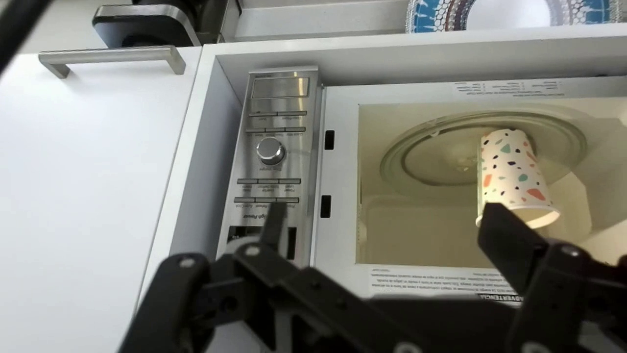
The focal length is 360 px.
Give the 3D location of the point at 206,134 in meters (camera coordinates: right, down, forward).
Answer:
(-0.128, -0.051, 0.418)

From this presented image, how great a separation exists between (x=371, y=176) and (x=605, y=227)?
0.32 meters

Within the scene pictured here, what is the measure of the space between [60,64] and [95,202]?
20.7cm

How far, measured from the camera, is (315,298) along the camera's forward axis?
87 millimetres

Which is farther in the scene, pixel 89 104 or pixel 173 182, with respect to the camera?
pixel 89 104

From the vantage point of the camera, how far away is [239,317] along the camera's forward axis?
115mm

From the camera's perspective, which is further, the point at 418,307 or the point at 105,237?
the point at 105,237

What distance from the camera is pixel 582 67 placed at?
425 mm

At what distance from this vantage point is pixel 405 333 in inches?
2.90

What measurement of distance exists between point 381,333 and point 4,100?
0.58 m

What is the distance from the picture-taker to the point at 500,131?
0.46m

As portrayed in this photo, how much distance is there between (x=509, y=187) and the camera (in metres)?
0.42

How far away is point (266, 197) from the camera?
359 millimetres

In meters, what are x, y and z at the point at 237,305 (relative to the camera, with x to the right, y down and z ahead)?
(-0.025, 0.041, 0.114)

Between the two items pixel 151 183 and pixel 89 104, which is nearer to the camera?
pixel 151 183

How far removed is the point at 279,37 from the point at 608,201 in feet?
2.56

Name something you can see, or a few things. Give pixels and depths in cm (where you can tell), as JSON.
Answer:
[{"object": "glass turntable", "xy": [416, 172]}, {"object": "cup", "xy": [512, 168], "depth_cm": 43.0}]

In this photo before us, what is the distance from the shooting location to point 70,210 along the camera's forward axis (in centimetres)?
38.1
